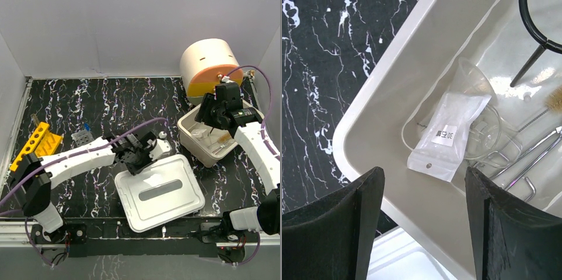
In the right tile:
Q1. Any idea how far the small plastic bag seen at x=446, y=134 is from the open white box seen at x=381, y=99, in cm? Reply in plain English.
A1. Straight-line distance, the small plastic bag seen at x=446, y=134 to the open white box seen at x=381, y=99: 7.0 cm.

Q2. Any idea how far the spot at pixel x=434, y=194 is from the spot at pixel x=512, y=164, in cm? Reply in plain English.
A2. Straight-line distance, the spot at pixel x=434, y=194 to the spot at pixel x=512, y=164: 11.2 cm.

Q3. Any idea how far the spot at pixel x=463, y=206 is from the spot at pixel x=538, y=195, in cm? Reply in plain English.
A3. Straight-line distance, the spot at pixel x=463, y=206 to the spot at pixel x=538, y=195: 10.1 cm.

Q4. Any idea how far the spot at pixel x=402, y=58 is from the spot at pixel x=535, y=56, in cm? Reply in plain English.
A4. Straight-line distance, the spot at pixel x=402, y=58 to the spot at pixel x=535, y=56: 10.4 cm.

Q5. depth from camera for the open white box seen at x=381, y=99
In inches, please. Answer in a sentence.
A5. The z-distance from the camera to the open white box seen at x=381, y=99 is 8.3 in.

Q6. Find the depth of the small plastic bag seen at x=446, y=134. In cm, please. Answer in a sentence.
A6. The small plastic bag seen at x=446, y=134 sits 24.3 cm from the camera.

